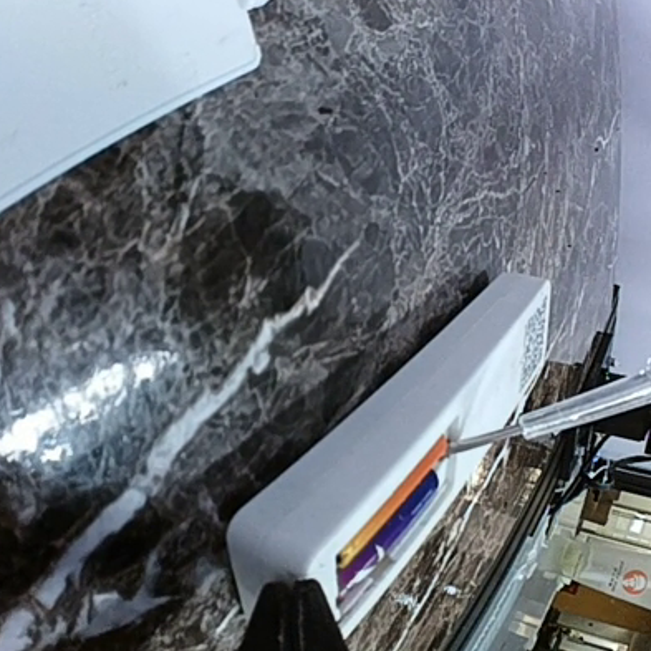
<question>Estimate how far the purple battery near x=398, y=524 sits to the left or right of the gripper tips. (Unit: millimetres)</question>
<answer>The off-center distance of the purple battery near x=398, y=524 from the gripper centerline is 23 mm to the right.</answer>
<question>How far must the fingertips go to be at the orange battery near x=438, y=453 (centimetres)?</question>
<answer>The orange battery near x=438, y=453 is located 5.0 cm from the end effector's fingertips.</answer>
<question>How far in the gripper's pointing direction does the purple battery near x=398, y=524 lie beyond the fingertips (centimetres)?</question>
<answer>The approach depth from the fingertips to the purple battery near x=398, y=524 is about 2.2 cm.</answer>
